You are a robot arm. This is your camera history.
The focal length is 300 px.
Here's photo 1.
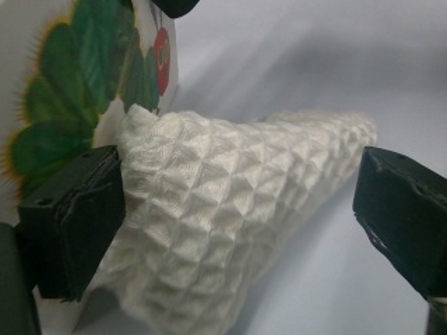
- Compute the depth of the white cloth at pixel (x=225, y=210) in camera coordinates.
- 10.6cm
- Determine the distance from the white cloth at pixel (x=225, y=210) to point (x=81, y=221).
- 4.8cm
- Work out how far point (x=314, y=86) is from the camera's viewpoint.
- 24.6cm
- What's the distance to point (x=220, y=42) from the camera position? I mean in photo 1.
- 26.7cm
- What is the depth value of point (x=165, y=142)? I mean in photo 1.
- 10.6cm
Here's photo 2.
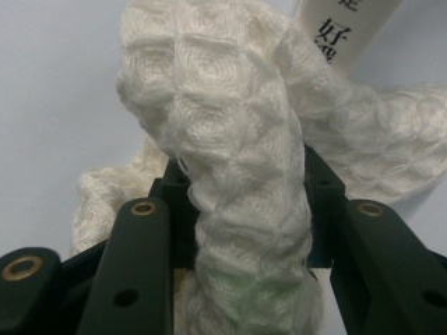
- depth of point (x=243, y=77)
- 6.7cm
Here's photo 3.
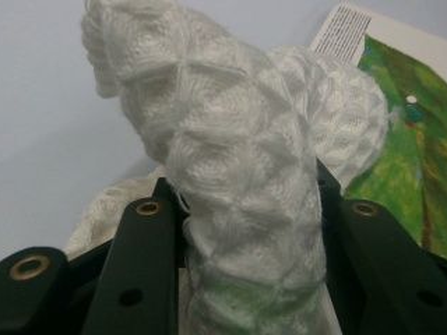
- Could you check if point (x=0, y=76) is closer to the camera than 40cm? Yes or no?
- yes
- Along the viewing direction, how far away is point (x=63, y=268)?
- 6.1cm
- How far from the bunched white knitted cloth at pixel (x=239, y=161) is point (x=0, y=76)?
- 18.8cm
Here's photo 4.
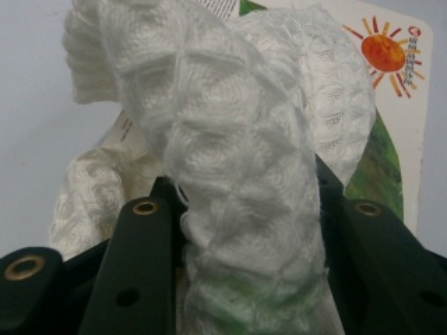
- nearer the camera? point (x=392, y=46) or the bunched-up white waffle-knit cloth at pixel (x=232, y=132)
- the bunched-up white waffle-knit cloth at pixel (x=232, y=132)
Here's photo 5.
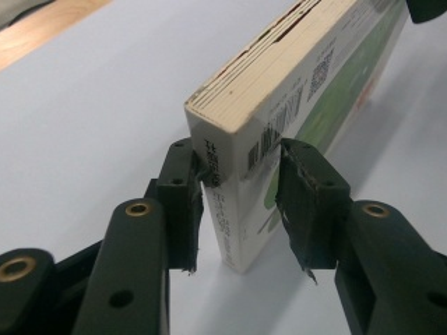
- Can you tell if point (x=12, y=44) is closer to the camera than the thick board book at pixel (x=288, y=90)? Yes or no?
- no
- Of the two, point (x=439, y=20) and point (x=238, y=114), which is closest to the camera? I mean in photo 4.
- point (x=238, y=114)
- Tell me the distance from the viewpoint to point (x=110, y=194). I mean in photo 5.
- 21.1cm
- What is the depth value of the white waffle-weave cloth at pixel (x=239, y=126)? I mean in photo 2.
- 6.6cm
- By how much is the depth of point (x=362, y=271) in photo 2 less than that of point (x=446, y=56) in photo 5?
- 21.3cm
